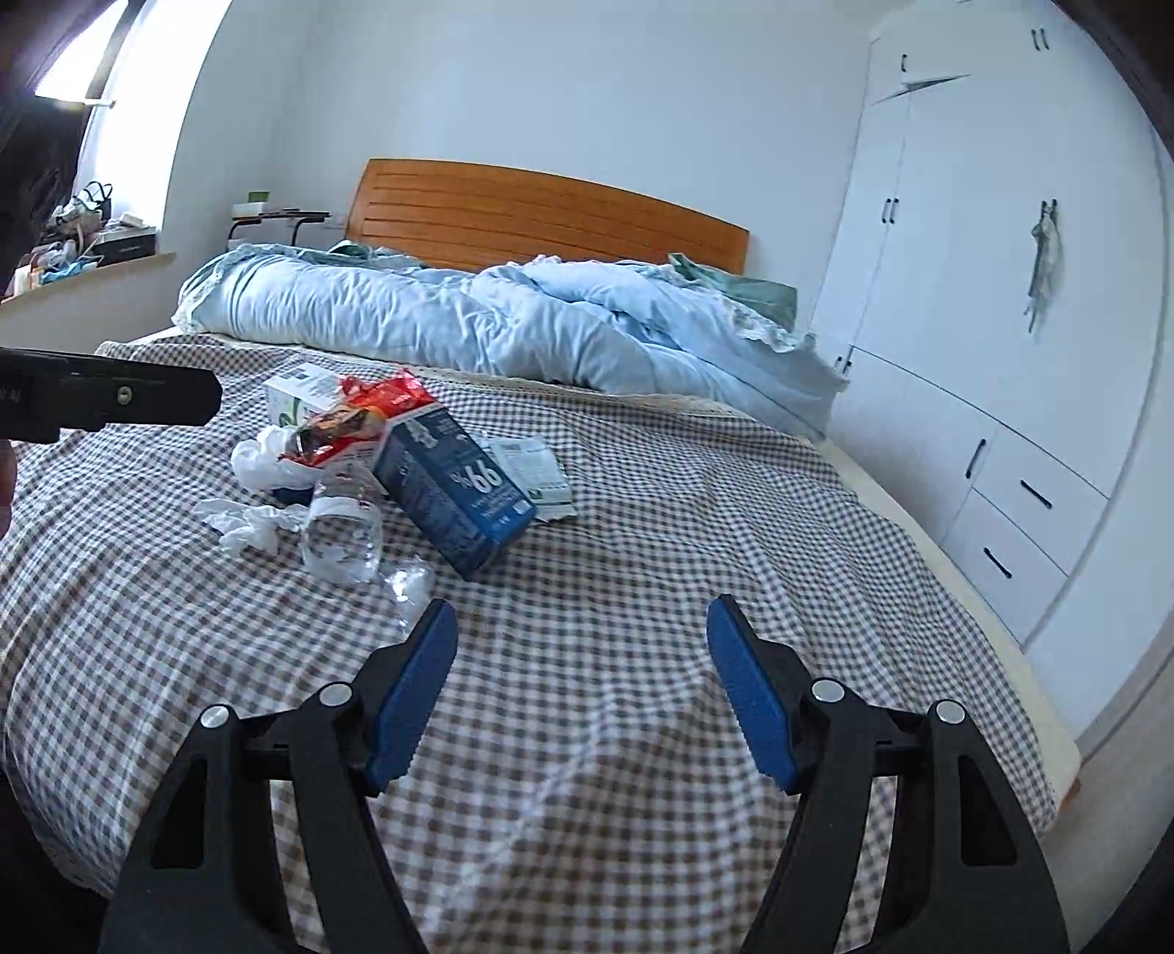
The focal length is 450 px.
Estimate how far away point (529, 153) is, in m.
1.574
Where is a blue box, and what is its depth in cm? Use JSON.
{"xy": [470, 511], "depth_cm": 32.3}
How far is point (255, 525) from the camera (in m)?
0.301
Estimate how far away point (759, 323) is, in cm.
71.5
